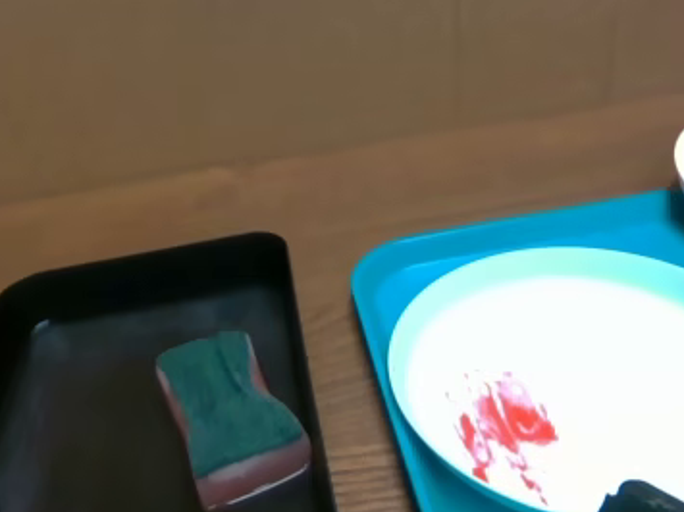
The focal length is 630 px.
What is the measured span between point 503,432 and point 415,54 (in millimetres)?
405

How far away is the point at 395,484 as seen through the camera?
285 mm

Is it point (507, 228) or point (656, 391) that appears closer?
point (656, 391)

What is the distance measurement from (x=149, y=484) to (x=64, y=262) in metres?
0.263

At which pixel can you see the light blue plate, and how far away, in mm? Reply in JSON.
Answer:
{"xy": [607, 385], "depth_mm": 315}

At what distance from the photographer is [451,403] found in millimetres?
315

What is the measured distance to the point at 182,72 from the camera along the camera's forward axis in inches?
22.99

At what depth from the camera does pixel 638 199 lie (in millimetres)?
443

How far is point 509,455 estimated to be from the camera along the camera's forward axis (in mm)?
286

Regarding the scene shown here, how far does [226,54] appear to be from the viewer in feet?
1.904

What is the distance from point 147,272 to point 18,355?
0.096m

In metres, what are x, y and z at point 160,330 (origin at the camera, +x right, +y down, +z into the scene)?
(-0.117, 0.048, 0.396)

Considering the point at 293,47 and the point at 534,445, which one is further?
the point at 293,47

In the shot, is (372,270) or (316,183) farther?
(316,183)

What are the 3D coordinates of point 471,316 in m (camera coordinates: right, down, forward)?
(0.074, 0.035, 0.364)

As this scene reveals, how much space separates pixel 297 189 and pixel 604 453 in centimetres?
35.1

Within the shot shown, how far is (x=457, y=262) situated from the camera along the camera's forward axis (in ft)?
1.392

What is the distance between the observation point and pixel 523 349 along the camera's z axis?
13.45 inches
